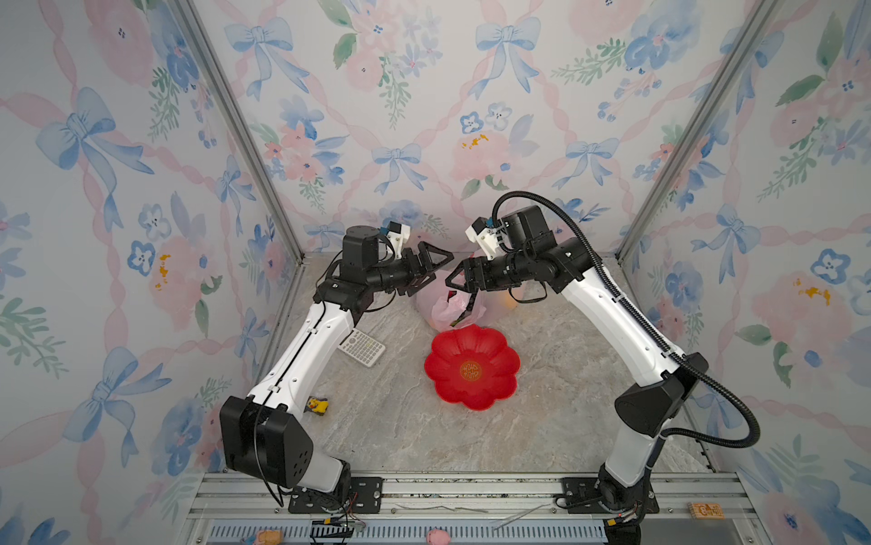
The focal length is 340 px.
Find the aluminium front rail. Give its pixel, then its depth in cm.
(702, 507), 73.4 cm
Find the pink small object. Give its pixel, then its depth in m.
(436, 536), 0.691 m
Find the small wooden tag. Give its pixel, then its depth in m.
(702, 510), 0.732 m
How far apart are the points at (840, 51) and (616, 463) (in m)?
0.832
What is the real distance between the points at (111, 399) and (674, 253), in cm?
137.2
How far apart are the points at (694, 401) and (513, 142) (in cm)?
87.6
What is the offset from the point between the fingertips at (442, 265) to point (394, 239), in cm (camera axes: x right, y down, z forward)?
-10.2, -5.2, -2.8
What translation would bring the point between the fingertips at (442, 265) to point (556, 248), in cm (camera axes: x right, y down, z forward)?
17.8, -1.2, -20.5
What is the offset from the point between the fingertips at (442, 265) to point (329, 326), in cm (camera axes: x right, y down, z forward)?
-17.4, 10.9, -22.7
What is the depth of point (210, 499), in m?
0.759
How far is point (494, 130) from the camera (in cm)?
94.5
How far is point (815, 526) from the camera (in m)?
0.624
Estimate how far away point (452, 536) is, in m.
0.711
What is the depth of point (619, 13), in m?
0.751
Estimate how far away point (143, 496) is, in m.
0.614
